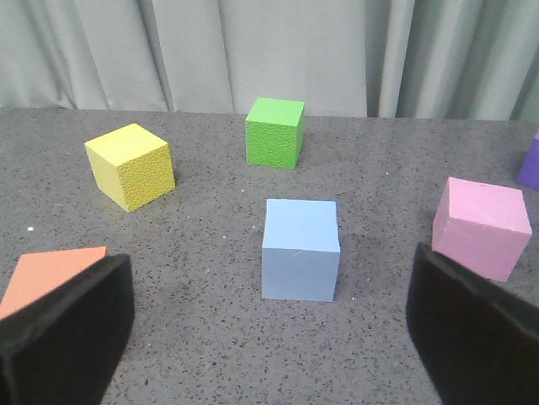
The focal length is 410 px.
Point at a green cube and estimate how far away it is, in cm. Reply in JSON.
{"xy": [274, 122], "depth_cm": 46.6}
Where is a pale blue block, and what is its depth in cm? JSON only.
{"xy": [300, 245], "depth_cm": 31.4}
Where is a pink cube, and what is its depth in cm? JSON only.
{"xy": [482, 229], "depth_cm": 33.9}
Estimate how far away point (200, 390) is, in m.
0.288
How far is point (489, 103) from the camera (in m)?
0.596
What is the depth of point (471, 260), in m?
0.361
